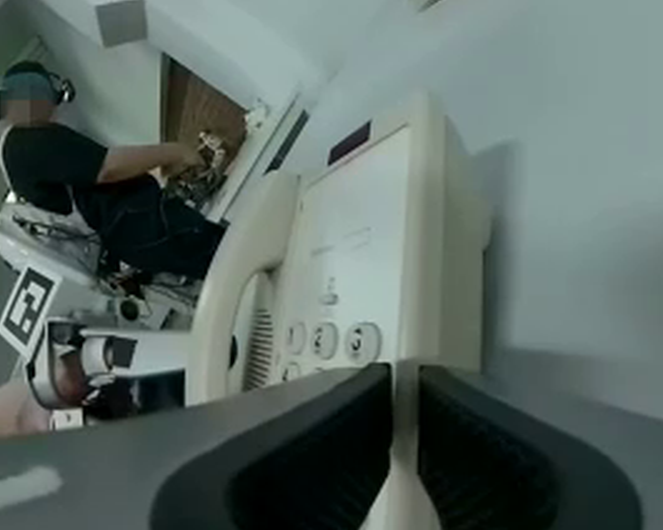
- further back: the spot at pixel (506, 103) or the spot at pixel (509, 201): spot at pixel (506, 103)
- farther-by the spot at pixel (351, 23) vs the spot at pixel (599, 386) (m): 0.995
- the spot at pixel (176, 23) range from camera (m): 1.330
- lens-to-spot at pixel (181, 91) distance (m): 2.473
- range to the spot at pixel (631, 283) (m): 0.107
